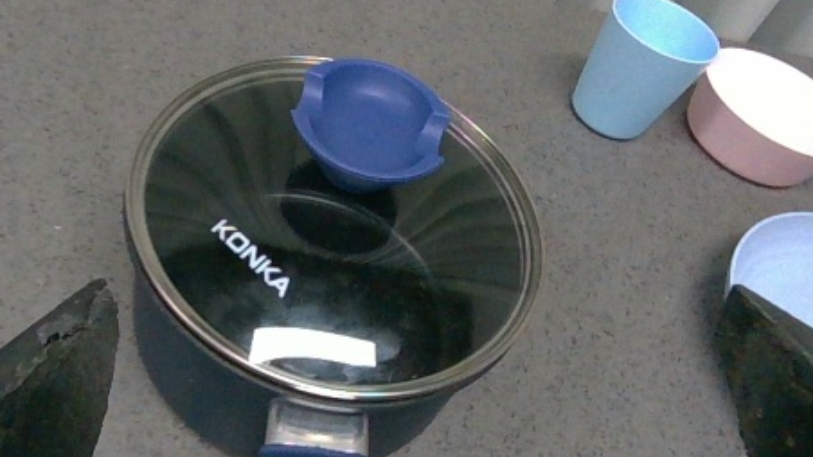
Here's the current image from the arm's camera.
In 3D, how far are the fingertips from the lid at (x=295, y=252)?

Approx. 16.0 cm.

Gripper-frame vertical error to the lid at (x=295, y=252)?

Down 8.5 cm.

